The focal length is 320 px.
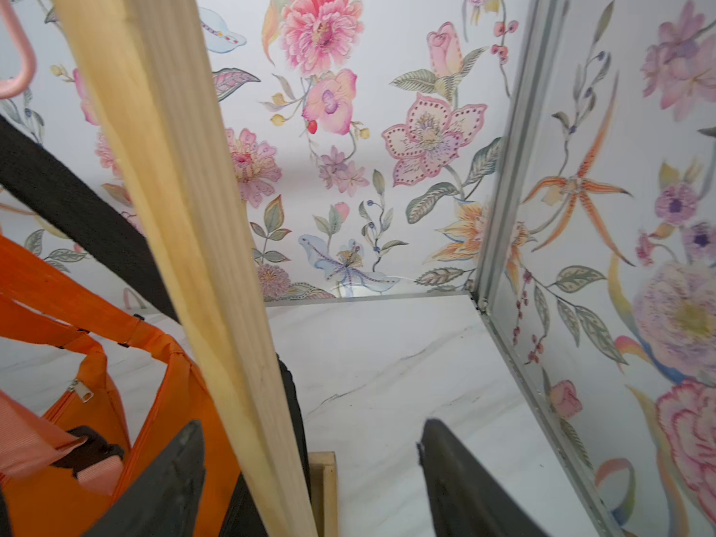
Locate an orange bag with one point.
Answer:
[63,479]

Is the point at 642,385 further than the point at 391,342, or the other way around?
the point at 391,342

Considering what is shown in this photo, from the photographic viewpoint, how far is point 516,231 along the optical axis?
635mm

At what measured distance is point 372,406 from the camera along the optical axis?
1.681ft

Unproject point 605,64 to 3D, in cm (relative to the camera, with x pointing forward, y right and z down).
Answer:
(42.2, 29.1, -22.8)

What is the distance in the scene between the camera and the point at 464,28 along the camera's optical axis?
19.70 inches

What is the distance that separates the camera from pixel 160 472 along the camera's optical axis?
69mm

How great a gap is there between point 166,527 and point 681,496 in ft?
1.656

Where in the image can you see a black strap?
[39, 172]

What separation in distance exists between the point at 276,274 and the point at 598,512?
0.610 meters

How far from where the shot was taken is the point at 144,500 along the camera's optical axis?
0.062 metres

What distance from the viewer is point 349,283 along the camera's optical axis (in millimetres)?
750

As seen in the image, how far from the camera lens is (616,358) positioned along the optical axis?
17.49 inches

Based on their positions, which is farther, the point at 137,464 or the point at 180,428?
the point at 180,428

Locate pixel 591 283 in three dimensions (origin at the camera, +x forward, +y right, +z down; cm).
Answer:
(47.4, 30.2, 1.7)

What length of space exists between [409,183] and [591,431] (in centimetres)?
44.1

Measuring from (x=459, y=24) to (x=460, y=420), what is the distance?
21.60 inches

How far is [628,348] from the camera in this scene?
1.398ft

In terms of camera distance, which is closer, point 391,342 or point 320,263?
point 391,342
